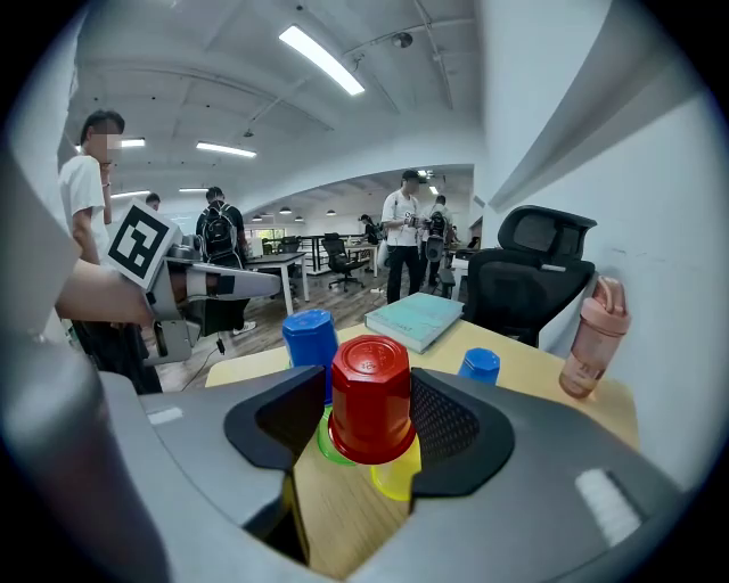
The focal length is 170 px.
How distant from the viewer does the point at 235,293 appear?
0.155m

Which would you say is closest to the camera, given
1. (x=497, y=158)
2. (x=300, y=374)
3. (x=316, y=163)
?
(x=300, y=374)

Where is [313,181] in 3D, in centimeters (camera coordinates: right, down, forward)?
(-118.2, -237.5, 352.6)

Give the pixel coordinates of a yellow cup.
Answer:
(395, 473)

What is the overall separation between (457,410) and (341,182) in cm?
399.9

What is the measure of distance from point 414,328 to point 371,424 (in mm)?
291

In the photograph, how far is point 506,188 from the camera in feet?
4.044

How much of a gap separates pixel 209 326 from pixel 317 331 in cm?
16.1

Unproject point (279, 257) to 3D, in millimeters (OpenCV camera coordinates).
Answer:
(-1030, -322, 1932)

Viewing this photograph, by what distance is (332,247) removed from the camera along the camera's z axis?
3.234 m

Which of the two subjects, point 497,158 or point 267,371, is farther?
point 497,158

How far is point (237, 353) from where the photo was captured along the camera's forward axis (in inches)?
51.70

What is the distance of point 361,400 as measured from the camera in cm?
8.2

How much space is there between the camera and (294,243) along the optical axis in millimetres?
3250

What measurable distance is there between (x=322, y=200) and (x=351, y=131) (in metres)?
2.541

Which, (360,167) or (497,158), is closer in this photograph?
(497,158)

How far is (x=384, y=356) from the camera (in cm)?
9.5

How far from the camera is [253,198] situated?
187.95 inches
